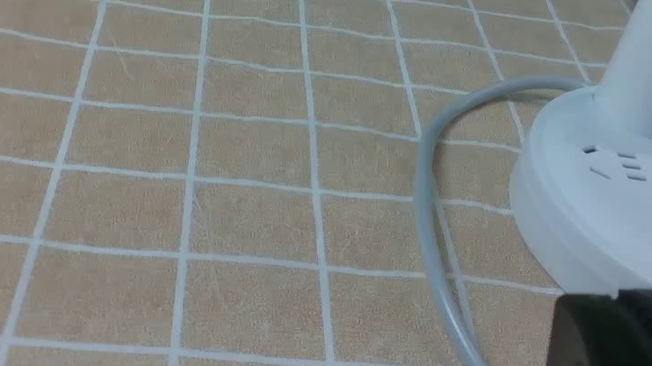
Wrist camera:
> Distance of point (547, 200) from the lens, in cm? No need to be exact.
30
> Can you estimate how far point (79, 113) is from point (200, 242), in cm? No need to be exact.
9
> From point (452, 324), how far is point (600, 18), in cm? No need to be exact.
27
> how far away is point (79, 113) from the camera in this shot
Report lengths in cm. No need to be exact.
34
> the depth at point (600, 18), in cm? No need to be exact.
47
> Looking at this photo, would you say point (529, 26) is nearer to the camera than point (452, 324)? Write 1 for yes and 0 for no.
0
